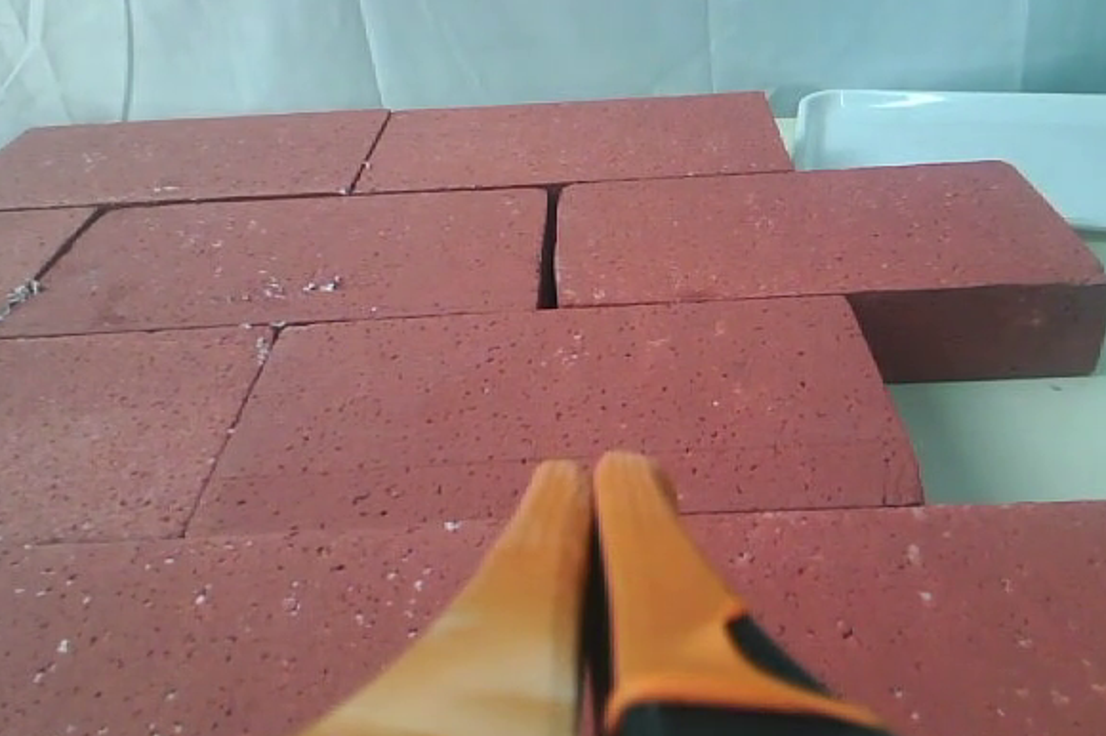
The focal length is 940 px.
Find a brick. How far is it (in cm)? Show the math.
Pixel: (967, 279)
Endpoints: (557, 289), (1100, 265)
Span in the image = √((1100 − 557)² + (289 − 265)²) = 544 px
Actual span ≈ 23.1 cm
Depth = focal length × actual span ÷ span in the image = 940 × 23.1 ÷ 544 = 39.9 cm
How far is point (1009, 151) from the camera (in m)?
0.609
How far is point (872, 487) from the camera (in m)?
0.302
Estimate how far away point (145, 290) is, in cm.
43.1
